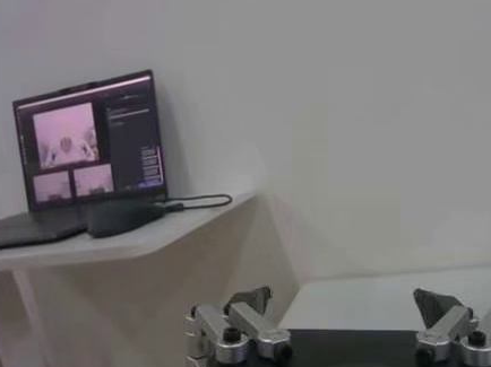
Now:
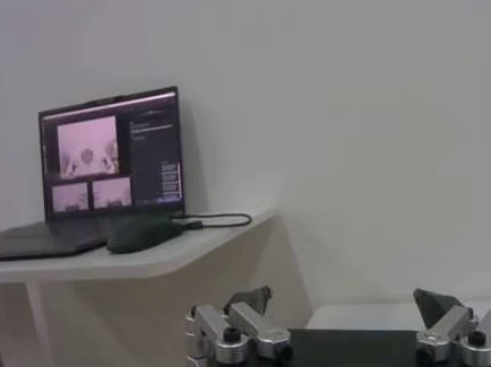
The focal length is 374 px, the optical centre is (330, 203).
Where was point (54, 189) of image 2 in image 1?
[36, 178]
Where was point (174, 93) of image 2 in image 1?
[150, 76]
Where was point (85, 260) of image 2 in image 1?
[67, 245]
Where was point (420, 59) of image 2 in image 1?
[393, 33]
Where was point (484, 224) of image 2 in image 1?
[462, 194]
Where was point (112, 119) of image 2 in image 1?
[88, 105]
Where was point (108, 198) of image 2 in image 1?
[90, 185]
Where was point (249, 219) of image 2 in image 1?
[229, 199]
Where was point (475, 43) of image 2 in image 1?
[447, 15]
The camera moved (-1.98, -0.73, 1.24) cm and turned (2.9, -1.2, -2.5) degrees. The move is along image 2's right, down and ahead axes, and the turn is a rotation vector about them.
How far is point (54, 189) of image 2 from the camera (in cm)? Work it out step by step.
In image 1: (36, 178)
Lens distortion: small
With the camera's turn undone = (36, 178) rotated by (-2.9, 1.2, 2.5) degrees = (50, 185)
Parallax in x = 50 - 54 = -4 px, too small to triangulate
Depth ~ 78.4 cm
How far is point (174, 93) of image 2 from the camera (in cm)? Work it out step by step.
In image 1: (150, 76)
Lens distortion: small
With the camera's turn undone = (150, 76) rotated by (-2.9, 1.2, 2.5) degrees = (167, 91)
Parallax in x = 167 - 174 = -7 px, too small to triangulate
Depth ~ 71.1 cm
